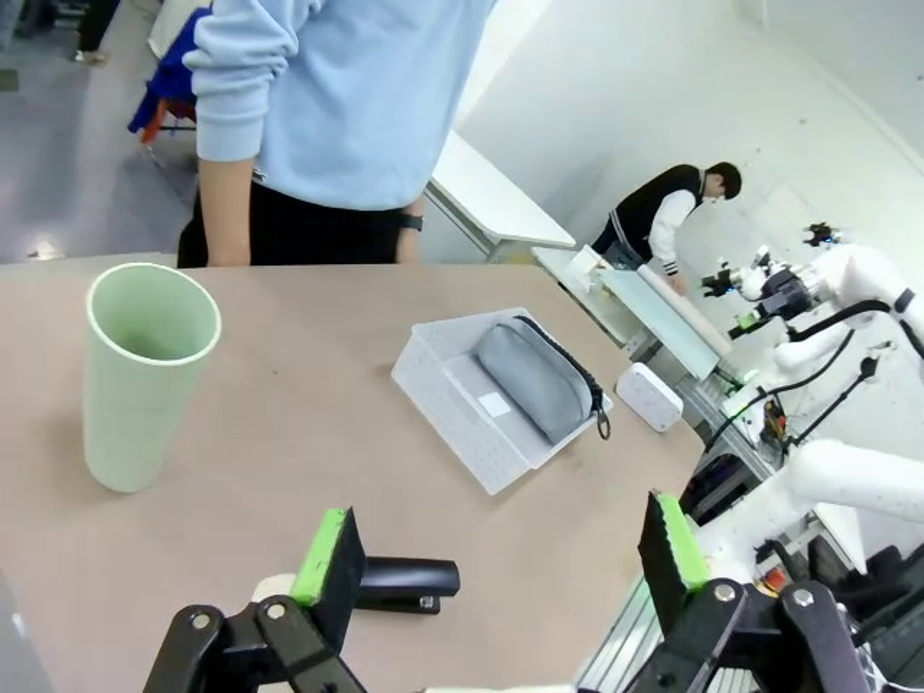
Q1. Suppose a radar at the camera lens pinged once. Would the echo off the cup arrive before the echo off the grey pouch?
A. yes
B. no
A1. A. yes

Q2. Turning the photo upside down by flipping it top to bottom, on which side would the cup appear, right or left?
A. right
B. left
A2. B. left

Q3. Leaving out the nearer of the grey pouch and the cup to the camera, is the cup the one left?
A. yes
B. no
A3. B. no

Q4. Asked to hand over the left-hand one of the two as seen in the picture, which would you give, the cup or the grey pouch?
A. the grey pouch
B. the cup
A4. B. the cup

